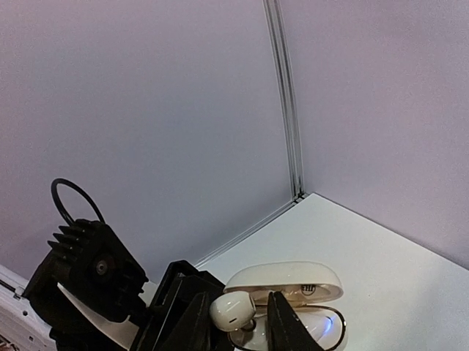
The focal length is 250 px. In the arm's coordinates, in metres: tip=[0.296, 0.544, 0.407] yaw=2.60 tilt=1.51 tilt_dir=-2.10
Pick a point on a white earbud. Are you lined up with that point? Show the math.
White earbud: pixel (233, 310)
Spot straight below the gripper: below the picture
Error right in the picture ≈ -0.001 m
Error up in the picture ≈ -0.009 m (measured parallel to the ground, though from here the point appears above the landing spot)
Picture right, in the arm's axes = (cos(yaw), sin(yaw)) = (cos(2.60), sin(2.60)) = (-0.857, 0.516)
Picture up, in the arm's axes = (-sin(yaw), cos(yaw)) = (-0.516, -0.857)
Move = error right × picture right + error up × picture up = -0.001 × (-0.857, 0.516) + (-0.009) × (-0.516, -0.857) = (0.006, 0.007) m
Goal = tip + move = (0.296, 0.544) + (0.006, 0.007) = (0.302, 0.551) m
Length of the move = √(0.006² + 0.007²) = 0.009 m
Lined up (within 0.02 m)? 0.009 < 0.02, so yes
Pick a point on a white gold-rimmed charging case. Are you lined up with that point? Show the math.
White gold-rimmed charging case: pixel (308, 284)
Spot straight below the gripper: below the picture
Error right in the picture ≈ 0.029 m
Error up in the picture ≈ 0.000 m
Picture right, in the arm's axes = (cos(yaw), sin(yaw)) = (cos(2.60), sin(2.60)) = (-0.857, 0.516)
Picture up, in the arm's axes = (-sin(yaw), cos(yaw)) = (-0.516, -0.857)
Move = error right × picture right + error up × picture up = 0.029 × (-0.857, 0.516) + 0.000 × (-0.516, -0.857) = (-0.025, 0.015) m
Goal = tip + move = (0.296, 0.544) + (-0.025, 0.015) = (0.271, 0.559) m
Length of the move = √((-0.025)² + 0.015²) = 0.029 m
Lined up (within 0.02 m)? 0.029 ≥ 0.02, so no
